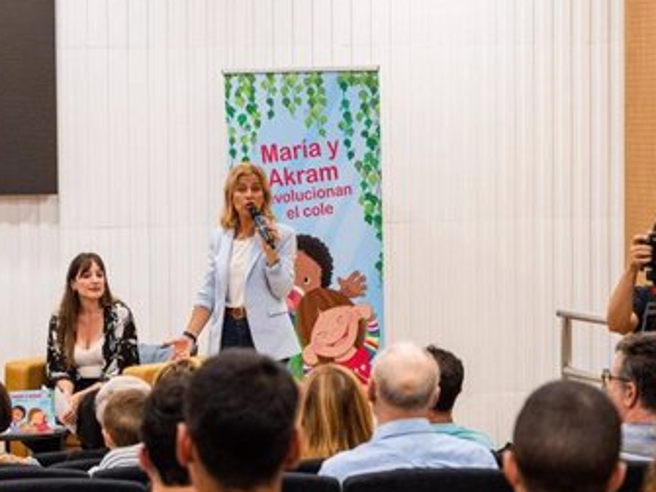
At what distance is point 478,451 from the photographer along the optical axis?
583 centimetres

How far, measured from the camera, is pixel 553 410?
11.5ft

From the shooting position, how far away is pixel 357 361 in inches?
440

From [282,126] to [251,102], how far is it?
22 centimetres

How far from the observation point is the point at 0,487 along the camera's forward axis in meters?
4.87

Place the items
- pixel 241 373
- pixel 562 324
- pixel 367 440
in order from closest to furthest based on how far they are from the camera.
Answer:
pixel 241 373
pixel 367 440
pixel 562 324

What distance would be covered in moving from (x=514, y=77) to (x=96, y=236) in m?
2.71

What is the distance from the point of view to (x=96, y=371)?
961 centimetres

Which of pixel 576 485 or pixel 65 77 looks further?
pixel 65 77

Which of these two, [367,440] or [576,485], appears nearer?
[576,485]

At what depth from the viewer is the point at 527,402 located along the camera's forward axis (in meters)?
3.55

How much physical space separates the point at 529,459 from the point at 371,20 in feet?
26.9

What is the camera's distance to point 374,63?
1153 centimetres

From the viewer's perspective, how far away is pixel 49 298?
36.1 ft

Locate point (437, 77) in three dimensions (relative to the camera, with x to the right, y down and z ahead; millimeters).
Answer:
(649, -999, 11633)

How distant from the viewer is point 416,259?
11.7m

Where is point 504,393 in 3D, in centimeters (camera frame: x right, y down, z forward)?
(107, 89, 1186)

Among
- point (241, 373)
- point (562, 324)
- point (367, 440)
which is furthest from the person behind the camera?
point (562, 324)

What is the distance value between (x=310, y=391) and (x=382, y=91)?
17.5ft

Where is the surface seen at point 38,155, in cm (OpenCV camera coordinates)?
(-163, -51, 1087)

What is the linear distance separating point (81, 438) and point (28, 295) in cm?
269

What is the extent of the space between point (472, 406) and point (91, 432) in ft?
13.2

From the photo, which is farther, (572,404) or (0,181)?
(0,181)
